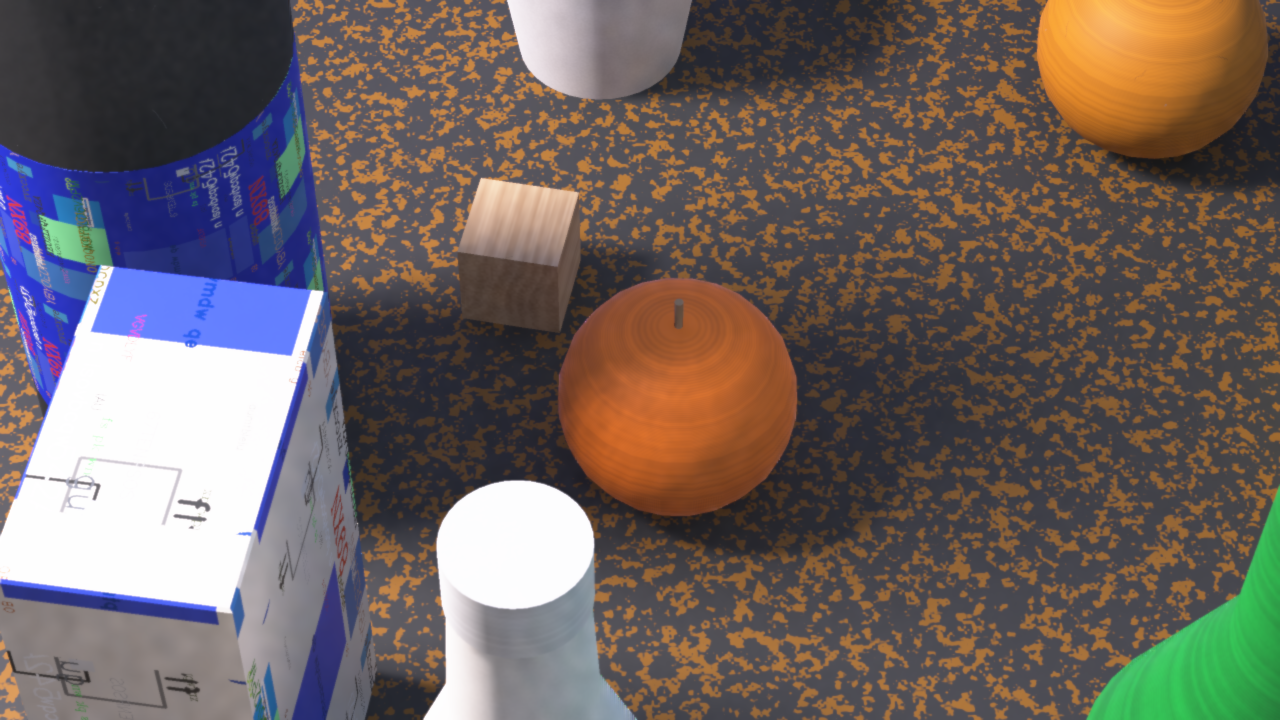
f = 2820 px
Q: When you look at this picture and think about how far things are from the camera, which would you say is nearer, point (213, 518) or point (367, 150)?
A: point (213, 518)
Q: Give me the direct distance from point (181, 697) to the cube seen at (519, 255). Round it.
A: 0.25m
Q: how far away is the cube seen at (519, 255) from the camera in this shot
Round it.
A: 0.85m
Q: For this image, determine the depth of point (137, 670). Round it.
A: 0.63m
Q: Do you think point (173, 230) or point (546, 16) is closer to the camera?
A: point (173, 230)
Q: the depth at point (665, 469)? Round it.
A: 0.79m
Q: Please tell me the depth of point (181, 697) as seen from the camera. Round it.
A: 0.64m
